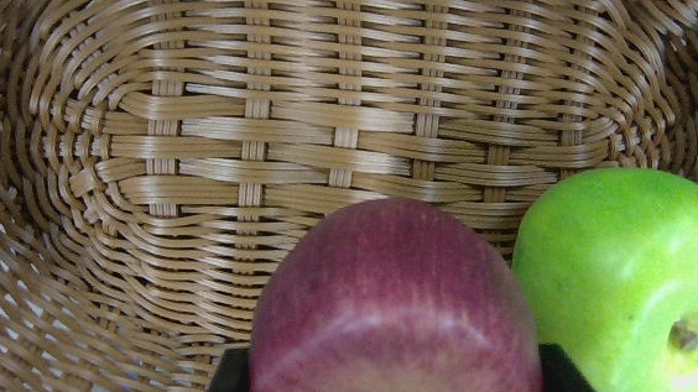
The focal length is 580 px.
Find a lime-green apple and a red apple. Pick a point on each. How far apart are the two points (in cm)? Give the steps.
Lime-green apple: at (626, 255), depth ~ 17.3 cm
Red apple: at (396, 349), depth ~ 12.4 cm
Difference in the image plane ~ 7.4 cm
Depth difference = 17.3 - 12.4 = 4.9 cm
Total distance = sqrt(difference in the image plane**2 + depth difference**2) = sqrt(7.4**2 + 4.9**2) = 8.9 cm
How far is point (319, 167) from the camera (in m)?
0.224
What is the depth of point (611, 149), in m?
0.235
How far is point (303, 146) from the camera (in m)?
0.220
